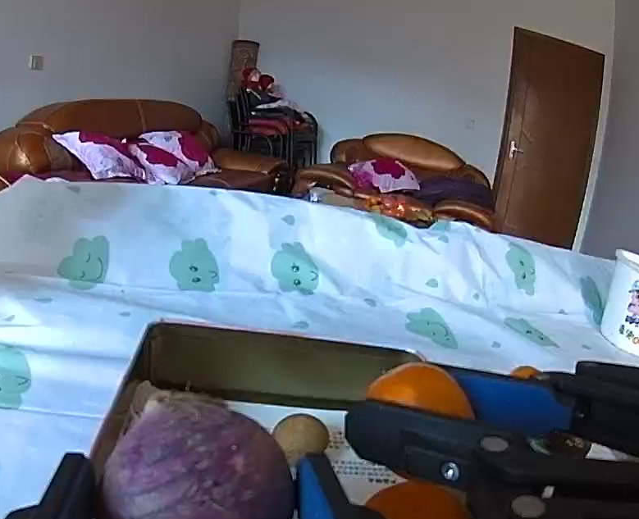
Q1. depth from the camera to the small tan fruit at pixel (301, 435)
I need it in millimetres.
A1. 218

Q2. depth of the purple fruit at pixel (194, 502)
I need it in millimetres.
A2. 90

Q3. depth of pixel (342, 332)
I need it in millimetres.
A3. 383

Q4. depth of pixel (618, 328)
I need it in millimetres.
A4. 506

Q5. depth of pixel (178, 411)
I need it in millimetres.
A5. 106

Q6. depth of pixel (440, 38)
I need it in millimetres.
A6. 4163

